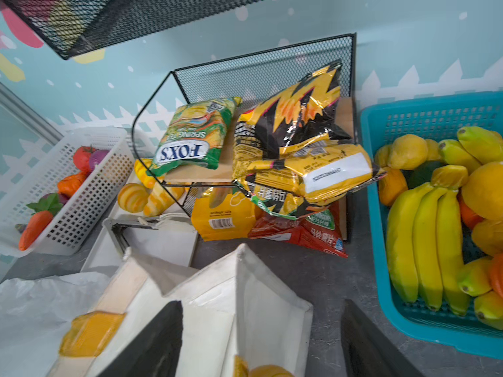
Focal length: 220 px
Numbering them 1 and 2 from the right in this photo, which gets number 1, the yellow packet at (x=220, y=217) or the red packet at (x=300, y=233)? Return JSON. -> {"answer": "the red packet"}
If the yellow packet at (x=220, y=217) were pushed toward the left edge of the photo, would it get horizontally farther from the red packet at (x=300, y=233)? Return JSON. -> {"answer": "yes"}
